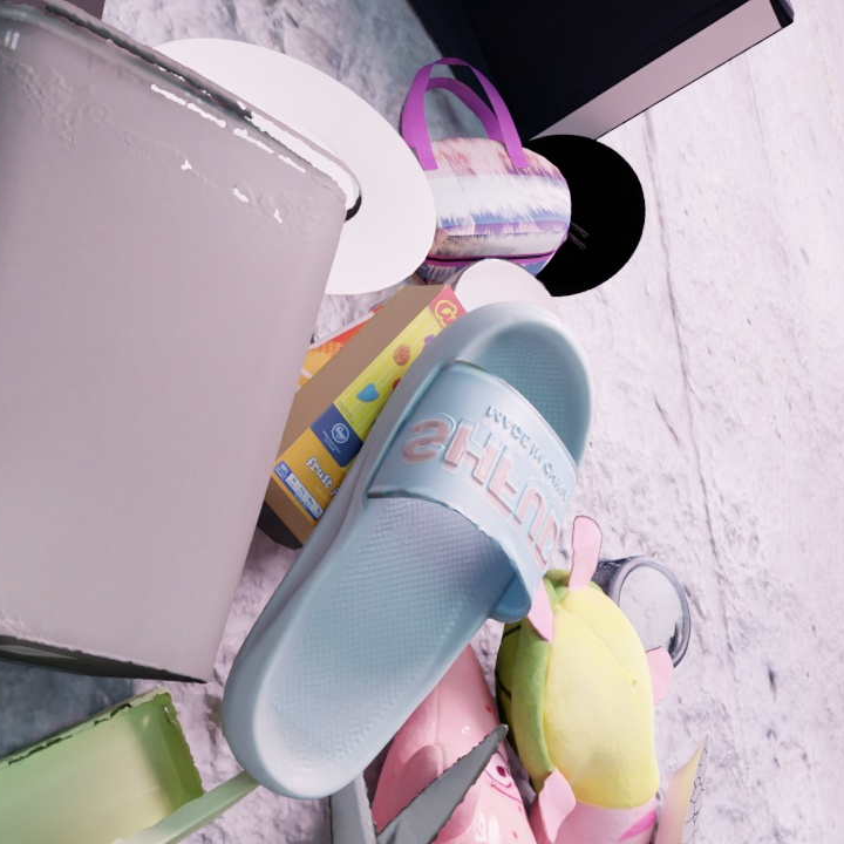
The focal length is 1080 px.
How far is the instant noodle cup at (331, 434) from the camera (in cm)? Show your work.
Edge pixels: (414, 290), (268, 536)
Actual span ≈ 16.0 cm
Span in pixels = √((414 − 268)² + (536 − 290)²) = 286 px
Depth = focal length × actual span / span in pixels = 1080 × 16.0 / 286 = 60.4 cm
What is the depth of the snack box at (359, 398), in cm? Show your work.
Edge pixels: (439, 285), (265, 534)
Actual span ≈ 14.8 cm
Span in pixels = √((439 − 265)² + (534 − 285)²) = 304 px
Depth = focal length × actual span / span in pixels = 1080 × 14.8 / 304 = 52.6 cm
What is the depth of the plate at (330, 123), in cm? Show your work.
Edge pixels: (222, 39), (393, 286)
Actual span ≈ 18.2 cm
Span in pixels = √((393 − 222)² + (286 − 39)²) = 300 px
Depth = focal length × actual span / span in pixels = 1080 × 18.2 / 300 = 65.5 cm
